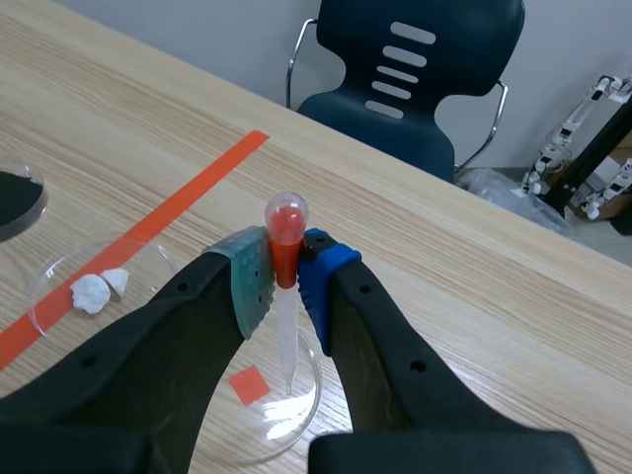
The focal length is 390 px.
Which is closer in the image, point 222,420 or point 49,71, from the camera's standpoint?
point 222,420

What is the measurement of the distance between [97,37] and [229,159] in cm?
27.1

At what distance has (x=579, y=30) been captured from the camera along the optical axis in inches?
46.33

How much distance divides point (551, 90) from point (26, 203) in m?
1.57

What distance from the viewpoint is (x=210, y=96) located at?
1.453 feet

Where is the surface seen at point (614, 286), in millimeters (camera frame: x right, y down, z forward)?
(293, 52, 382)

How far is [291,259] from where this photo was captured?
114 mm

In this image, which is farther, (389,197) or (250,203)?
(389,197)

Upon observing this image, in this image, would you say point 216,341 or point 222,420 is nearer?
point 216,341

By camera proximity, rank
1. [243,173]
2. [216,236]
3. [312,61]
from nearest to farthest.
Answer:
[216,236] → [243,173] → [312,61]

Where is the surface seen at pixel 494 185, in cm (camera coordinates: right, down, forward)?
(66.9, -19.4, 149.6)

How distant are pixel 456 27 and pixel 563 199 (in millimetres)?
1049

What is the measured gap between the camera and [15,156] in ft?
1.07

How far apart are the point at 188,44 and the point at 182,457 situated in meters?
1.10

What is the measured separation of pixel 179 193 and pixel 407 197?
22.3cm

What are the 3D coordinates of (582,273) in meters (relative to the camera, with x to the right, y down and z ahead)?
(0.262, 0.038, 0.385)

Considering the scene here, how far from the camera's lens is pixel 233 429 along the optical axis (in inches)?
8.97

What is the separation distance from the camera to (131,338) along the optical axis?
0.223 ft

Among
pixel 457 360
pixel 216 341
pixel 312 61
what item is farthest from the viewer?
pixel 312 61

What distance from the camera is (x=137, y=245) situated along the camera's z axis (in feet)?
0.97

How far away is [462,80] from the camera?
3.027ft

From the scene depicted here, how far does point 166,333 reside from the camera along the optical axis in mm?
73

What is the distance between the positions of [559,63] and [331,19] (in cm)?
85.5
